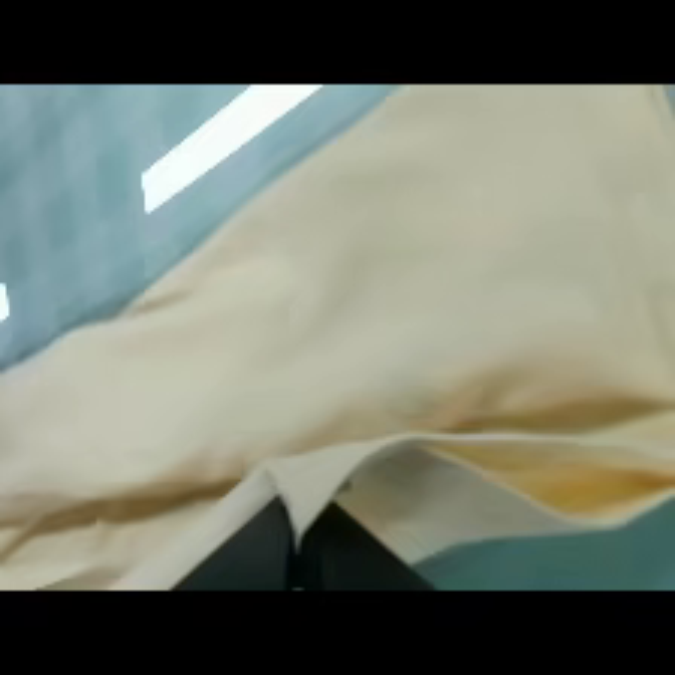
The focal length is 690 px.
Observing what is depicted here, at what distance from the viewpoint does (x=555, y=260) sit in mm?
260

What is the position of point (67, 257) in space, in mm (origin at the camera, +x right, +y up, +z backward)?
(-163, 85, -500)

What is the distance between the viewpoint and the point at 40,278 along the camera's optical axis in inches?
20.79

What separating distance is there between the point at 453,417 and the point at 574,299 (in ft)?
0.214

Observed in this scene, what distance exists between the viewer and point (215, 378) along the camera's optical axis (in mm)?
373

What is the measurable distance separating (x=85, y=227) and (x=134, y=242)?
60 mm

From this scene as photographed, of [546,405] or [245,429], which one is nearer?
[546,405]

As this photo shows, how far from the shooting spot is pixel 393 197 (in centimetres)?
30.8

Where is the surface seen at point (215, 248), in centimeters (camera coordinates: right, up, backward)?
(-4.3, 7.0, -38.2)

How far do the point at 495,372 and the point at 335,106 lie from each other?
14.9 centimetres

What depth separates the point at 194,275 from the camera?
1.286 feet

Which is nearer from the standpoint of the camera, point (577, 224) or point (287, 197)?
point (577, 224)

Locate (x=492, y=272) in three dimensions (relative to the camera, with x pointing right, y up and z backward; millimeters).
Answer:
(80, 41, -277)

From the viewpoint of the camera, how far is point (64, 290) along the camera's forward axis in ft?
1.653

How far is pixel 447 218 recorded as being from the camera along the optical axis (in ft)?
0.958

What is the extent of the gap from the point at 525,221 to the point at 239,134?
17.3cm

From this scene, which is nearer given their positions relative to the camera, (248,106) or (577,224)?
(577,224)

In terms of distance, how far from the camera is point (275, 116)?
35.3 centimetres

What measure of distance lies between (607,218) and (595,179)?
0.050 ft

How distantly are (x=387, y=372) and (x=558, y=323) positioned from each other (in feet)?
0.245

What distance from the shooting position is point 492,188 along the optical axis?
0.911 feet
